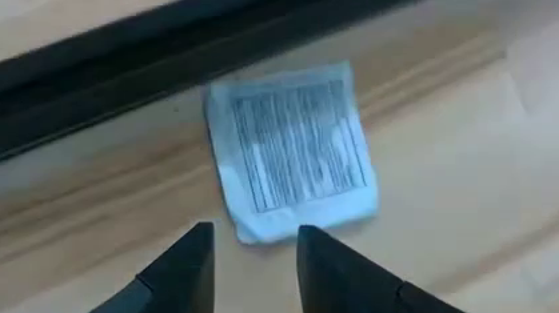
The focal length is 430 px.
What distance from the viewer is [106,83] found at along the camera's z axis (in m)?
0.103

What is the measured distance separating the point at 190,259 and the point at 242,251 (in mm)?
51

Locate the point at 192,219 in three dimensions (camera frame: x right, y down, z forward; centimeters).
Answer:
(-2.6, 1.9, 12.6)

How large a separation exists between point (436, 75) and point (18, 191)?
136mm

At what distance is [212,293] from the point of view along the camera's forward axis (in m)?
0.092

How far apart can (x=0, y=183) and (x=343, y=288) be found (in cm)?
9.4

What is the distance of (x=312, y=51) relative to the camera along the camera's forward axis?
138 millimetres

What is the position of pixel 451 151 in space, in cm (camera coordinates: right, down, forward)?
(5.8, -0.2, 15.5)

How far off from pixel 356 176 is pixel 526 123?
0.069m

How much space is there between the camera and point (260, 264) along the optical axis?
133 millimetres

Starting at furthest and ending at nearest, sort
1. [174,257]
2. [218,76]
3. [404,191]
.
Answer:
[404,191] > [218,76] > [174,257]

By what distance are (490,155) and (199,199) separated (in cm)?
10.3

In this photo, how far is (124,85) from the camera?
0.108 meters

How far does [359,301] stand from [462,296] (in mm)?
99

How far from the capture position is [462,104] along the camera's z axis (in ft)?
0.513

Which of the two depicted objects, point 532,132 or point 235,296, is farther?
point 532,132

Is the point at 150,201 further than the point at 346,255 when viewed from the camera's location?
Yes

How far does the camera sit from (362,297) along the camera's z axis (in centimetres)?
7.2

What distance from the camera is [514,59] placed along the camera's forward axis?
0.163 meters

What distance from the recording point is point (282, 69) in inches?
5.30

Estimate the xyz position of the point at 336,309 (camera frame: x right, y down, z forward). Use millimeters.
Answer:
(11, 29, 83)

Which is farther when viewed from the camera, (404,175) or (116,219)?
(404,175)

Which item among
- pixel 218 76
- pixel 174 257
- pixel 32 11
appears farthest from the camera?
pixel 218 76
